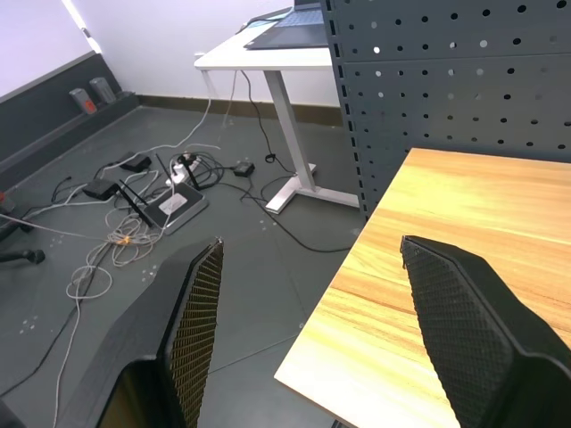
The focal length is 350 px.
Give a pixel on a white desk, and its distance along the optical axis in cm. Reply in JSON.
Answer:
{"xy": [268, 59], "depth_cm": 88.3}

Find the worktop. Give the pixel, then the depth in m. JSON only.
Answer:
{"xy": [465, 232], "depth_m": 0.330}

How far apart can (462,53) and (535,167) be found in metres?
0.14

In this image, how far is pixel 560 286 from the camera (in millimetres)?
267

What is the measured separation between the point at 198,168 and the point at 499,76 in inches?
66.59

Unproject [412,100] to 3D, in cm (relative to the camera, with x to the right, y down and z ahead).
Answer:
(15.1, -13.6, 41.4)

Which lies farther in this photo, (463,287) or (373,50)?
(373,50)

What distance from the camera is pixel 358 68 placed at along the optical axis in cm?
42.5

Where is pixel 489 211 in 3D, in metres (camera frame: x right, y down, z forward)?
(0.200, -0.003, 0.341)

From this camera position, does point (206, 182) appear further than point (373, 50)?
Yes

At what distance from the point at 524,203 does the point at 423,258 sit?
31.1 cm

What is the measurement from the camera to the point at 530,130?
362 millimetres

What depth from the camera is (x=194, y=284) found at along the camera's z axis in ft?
0.25

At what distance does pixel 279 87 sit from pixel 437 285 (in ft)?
3.72

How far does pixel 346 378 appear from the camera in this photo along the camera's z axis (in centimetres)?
25.7

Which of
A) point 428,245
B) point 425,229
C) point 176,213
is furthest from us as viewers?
point 176,213

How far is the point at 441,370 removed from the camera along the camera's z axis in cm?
8.2

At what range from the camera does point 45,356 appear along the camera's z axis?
1.27 metres

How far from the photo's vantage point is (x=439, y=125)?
1.367 ft
